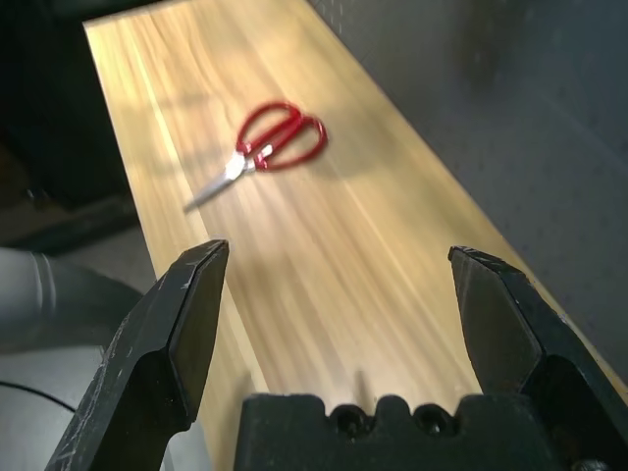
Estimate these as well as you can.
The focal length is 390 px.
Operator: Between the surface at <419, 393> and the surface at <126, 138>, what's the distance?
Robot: ~0.382 metres.
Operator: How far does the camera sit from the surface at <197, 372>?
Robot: ~0.095 metres.
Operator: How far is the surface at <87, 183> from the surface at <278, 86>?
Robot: ~0.798 metres.
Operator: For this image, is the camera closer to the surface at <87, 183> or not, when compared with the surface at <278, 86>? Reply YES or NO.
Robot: NO.
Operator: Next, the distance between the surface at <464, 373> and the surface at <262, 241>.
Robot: ~0.195 metres.
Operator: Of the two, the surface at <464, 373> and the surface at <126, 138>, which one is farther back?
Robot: The surface at <126, 138>.
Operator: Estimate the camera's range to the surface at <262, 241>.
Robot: ~0.352 metres.
